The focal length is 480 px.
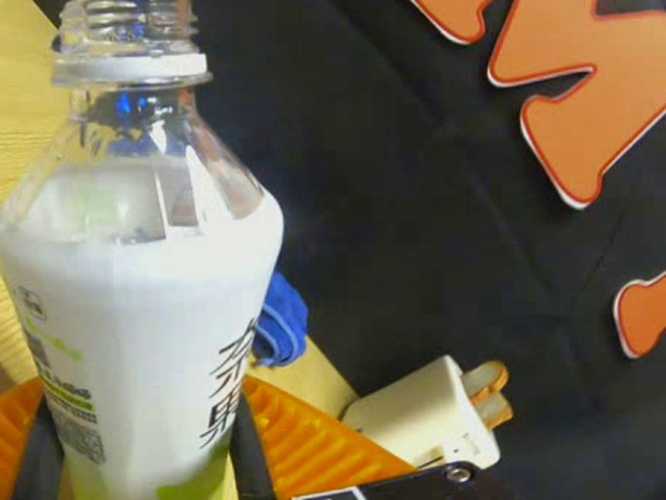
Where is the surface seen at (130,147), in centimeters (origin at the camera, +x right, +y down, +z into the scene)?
(-3.5, -2.0, 7.6)

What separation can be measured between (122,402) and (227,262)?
40mm

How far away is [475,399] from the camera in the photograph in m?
0.490

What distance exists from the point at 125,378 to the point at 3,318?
0.204 meters

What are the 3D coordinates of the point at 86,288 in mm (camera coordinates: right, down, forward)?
(-38, 8, 67)

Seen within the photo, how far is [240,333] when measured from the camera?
93 millimetres

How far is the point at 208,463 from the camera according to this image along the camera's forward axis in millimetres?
115

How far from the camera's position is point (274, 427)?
0.395ft

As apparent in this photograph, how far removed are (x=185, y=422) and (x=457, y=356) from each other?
0.567 m

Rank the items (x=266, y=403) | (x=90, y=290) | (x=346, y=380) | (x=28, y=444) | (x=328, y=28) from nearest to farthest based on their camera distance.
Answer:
(x=90, y=290)
(x=28, y=444)
(x=266, y=403)
(x=328, y=28)
(x=346, y=380)

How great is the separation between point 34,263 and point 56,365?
0.094 ft

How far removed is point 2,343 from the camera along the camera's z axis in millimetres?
211

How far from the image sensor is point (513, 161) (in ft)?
1.705

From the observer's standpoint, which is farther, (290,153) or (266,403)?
(290,153)

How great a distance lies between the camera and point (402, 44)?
0.488 m

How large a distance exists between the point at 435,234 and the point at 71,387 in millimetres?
511

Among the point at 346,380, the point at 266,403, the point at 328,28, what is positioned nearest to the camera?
the point at 266,403

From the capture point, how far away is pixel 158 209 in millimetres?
73

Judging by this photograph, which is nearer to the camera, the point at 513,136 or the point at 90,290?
the point at 90,290

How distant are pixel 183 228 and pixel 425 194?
0.494 m

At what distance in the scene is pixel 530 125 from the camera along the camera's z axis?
0.502 meters

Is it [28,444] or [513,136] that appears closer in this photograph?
[28,444]

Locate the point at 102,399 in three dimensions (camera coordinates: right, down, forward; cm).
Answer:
(-4.3, 3.6, 8.4)
